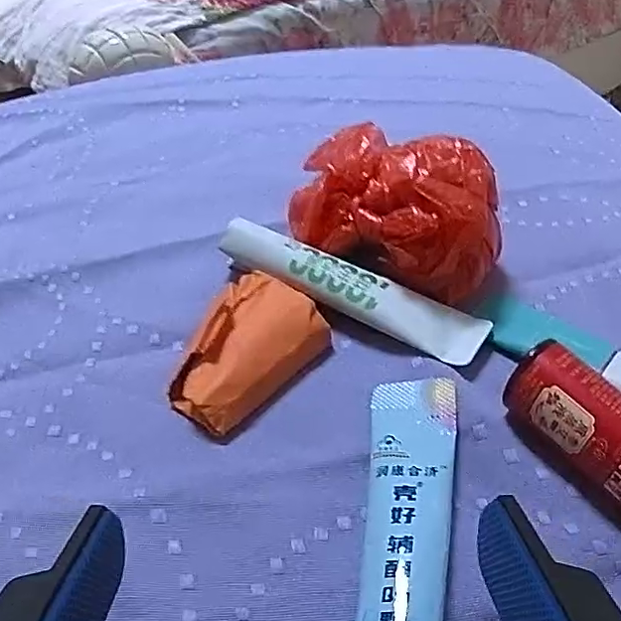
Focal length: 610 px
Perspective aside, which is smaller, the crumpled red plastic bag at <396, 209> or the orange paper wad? the orange paper wad
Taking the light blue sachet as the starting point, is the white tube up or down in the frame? up
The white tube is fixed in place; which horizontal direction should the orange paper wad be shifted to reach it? right
